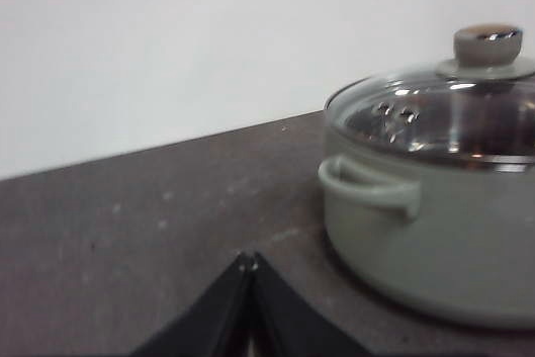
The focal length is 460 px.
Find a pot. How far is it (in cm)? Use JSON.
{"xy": [464, 246], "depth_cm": 28.3}
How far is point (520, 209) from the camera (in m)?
0.263
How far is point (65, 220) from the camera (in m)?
0.551
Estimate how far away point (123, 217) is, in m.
0.544
